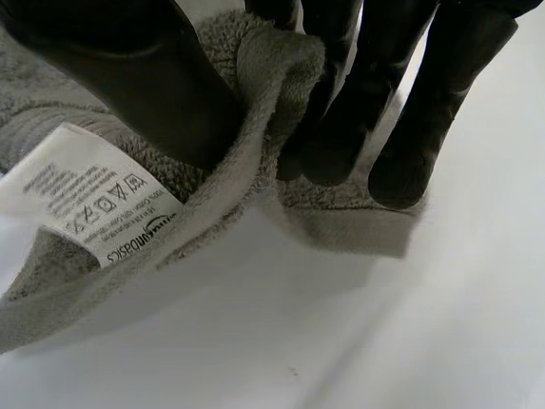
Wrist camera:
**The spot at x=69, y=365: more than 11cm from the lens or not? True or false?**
True

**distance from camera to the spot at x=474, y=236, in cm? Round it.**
Roughly 27cm

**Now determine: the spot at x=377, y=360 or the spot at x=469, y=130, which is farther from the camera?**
The spot at x=469, y=130

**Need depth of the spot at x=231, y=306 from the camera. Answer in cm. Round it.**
Roughly 20cm

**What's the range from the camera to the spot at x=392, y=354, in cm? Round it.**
Roughly 22cm

